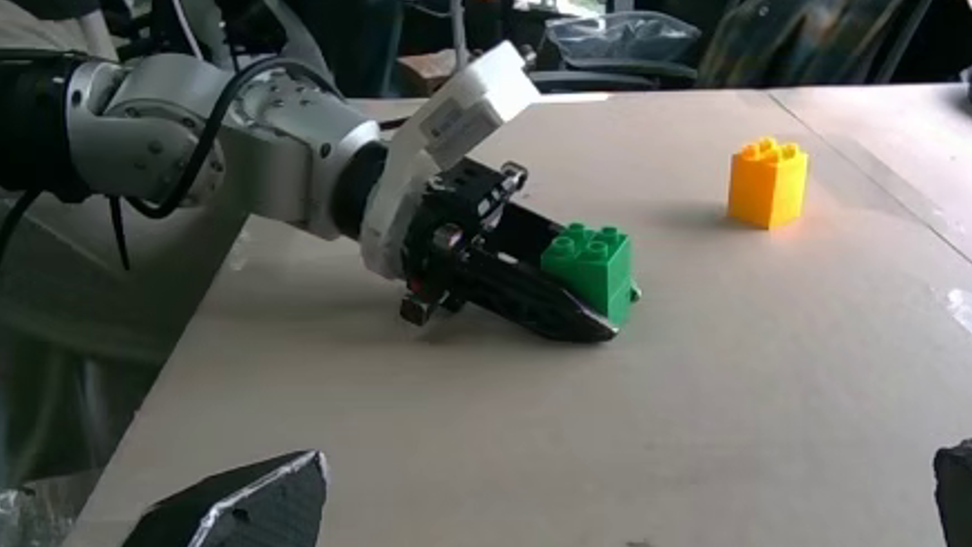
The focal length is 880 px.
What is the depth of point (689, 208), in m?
0.514
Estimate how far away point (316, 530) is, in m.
0.099
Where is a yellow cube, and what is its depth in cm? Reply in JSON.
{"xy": [767, 170], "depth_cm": 47.4}
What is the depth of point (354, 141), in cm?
39.0
